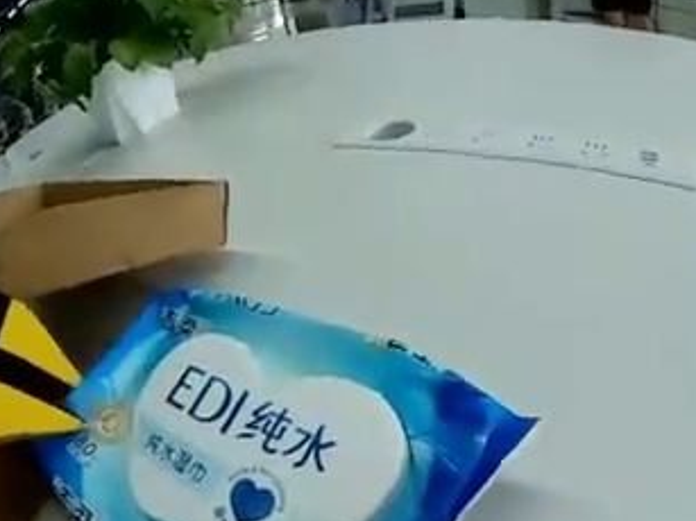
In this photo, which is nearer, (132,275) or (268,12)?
(132,275)

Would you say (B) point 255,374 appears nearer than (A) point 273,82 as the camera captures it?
Yes

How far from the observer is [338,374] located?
155 mm

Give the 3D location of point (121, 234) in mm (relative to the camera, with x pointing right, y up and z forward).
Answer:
(-115, 17, 223)

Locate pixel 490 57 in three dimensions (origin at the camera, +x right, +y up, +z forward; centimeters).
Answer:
(17.4, 27.4, 57.0)

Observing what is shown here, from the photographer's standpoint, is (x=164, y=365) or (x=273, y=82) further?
(x=273, y=82)

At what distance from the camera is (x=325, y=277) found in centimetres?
26.4

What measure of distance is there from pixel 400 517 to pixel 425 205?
0.704 feet

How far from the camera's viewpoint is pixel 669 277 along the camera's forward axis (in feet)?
0.661

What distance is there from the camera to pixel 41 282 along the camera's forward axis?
0.610 ft

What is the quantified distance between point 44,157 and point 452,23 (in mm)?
865

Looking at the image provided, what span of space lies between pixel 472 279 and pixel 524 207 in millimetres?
74

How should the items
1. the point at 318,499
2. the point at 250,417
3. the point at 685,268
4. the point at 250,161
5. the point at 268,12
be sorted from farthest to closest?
the point at 268,12
the point at 250,161
the point at 685,268
the point at 250,417
the point at 318,499

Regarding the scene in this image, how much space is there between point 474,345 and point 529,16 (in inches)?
118.16

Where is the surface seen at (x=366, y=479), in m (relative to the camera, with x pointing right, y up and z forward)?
(0.004, -0.061, 0.124)

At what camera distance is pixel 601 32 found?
664 mm

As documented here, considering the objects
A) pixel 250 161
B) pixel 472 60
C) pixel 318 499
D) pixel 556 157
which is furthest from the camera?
pixel 472 60

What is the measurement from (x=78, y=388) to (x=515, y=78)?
0.501 m

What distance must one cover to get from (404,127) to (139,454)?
1.132ft

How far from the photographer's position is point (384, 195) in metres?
0.322

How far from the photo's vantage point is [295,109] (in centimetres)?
53.5

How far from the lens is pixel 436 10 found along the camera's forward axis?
278.5cm

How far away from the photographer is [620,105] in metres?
0.386
